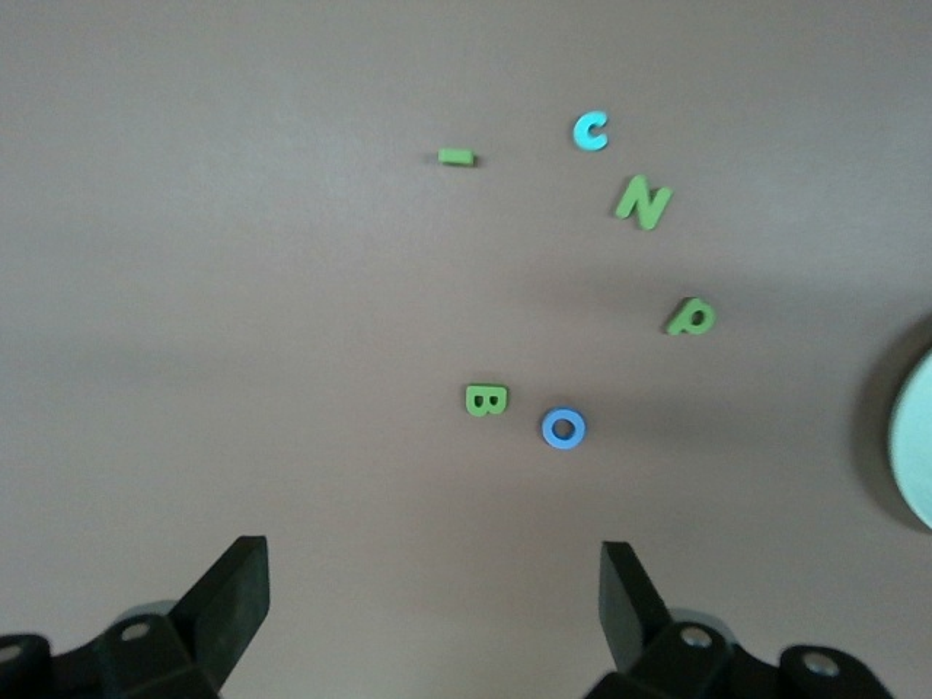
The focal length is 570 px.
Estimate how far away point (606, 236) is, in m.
0.416
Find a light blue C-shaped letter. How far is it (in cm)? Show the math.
Position in the image: (593, 120)
Opposite edges: (591, 111), (591, 150)
Apparent size = 150 - 111 = 39 px
Actual size: about 2.6 cm
Distance = focal length * actual size / apparent size = 570 * 2.6 / 39 = 38.0 cm
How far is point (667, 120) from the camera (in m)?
0.397
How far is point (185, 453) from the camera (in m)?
0.469
